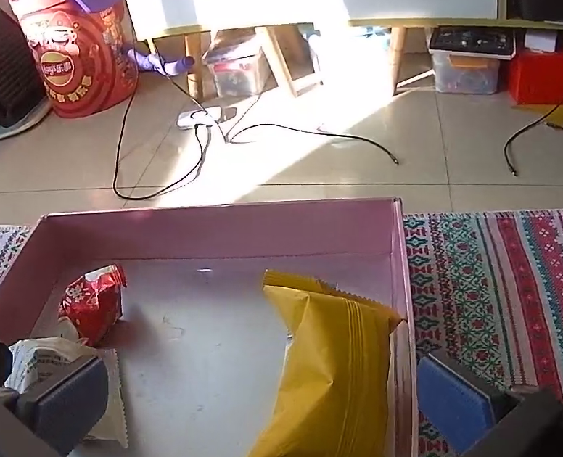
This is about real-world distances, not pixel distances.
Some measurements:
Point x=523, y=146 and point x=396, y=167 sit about 10.4in from each other.
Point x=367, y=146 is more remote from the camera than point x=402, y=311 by 30.0in.
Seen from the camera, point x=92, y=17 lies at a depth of 46.8in.
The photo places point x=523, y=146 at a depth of 38.2in.
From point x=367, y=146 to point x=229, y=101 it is 14.8in.
